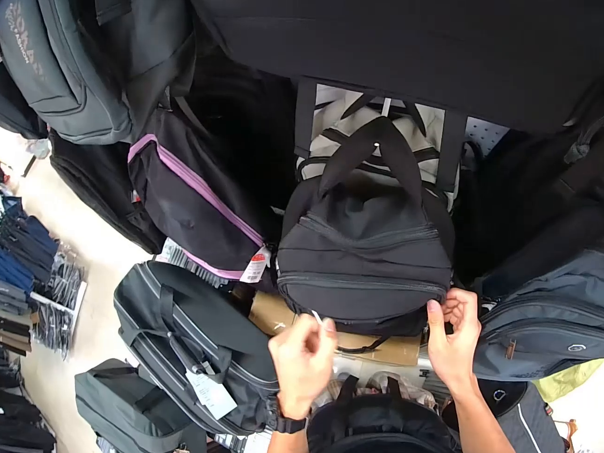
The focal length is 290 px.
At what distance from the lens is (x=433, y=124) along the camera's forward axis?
318 millimetres

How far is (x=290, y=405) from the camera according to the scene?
322 mm

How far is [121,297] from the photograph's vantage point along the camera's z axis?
64.8 centimetres

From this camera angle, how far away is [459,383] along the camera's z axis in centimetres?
31.1

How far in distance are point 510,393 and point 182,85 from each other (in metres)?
0.916

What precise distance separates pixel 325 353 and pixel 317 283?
86 millimetres

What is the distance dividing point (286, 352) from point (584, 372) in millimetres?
1576

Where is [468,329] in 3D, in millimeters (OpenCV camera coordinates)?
(212, 136, 309)

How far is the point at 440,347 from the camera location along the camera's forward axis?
328 millimetres

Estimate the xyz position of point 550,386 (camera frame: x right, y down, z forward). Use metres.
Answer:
(1.208, 0.829, 0.863)

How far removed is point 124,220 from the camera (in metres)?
0.612

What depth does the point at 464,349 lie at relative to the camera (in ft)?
1.023

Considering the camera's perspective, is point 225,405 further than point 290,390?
Yes

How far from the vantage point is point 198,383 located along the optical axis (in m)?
0.536

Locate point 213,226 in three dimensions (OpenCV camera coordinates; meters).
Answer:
(-0.140, -0.002, 0.435)

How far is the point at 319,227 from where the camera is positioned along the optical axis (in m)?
0.285

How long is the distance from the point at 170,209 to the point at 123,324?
0.445m

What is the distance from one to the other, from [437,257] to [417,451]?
30.7 cm

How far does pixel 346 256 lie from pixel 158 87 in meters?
0.264
